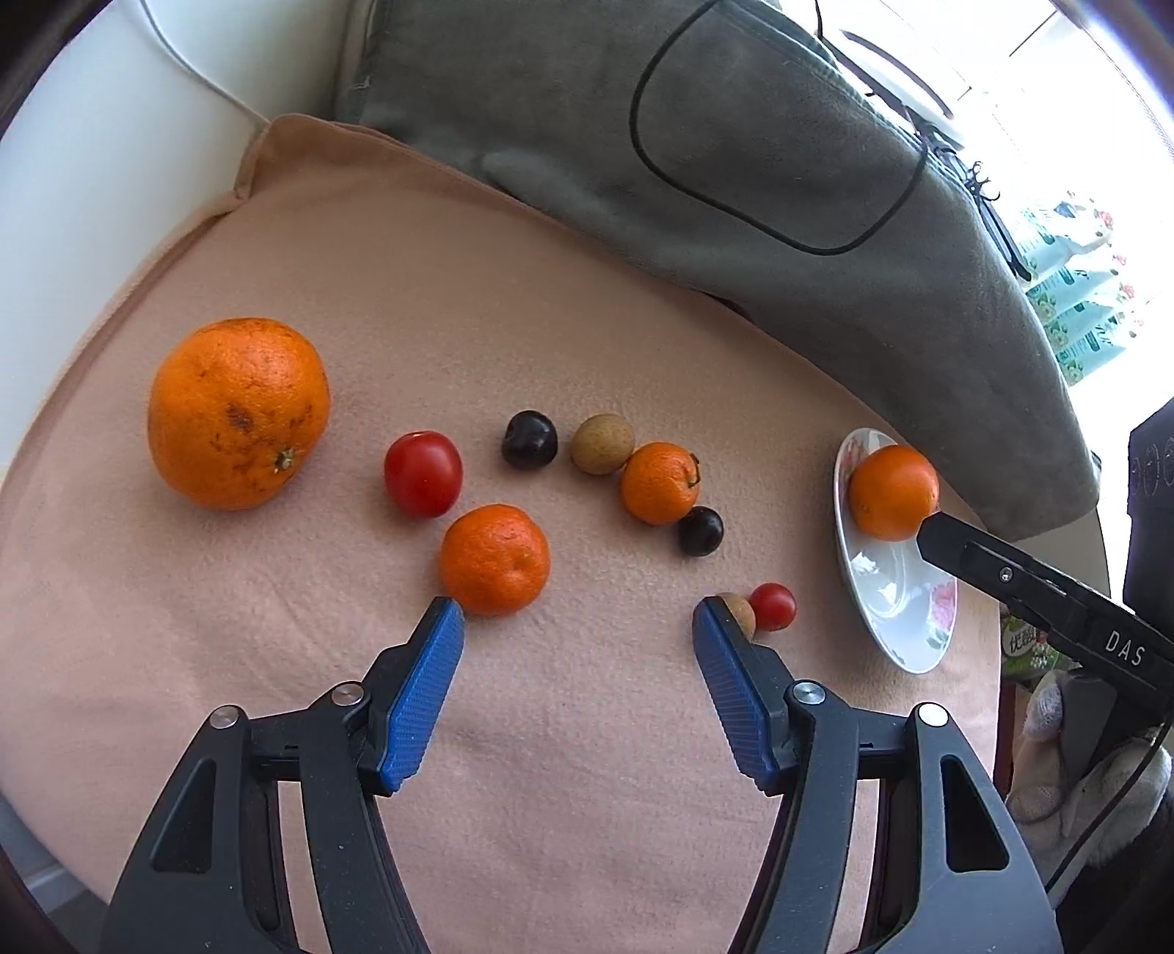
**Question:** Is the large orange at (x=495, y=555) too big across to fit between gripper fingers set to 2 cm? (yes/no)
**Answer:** yes

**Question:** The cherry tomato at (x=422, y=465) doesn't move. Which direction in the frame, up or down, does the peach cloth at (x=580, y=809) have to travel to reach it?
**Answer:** up

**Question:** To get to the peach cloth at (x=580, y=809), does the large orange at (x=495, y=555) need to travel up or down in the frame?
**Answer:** down

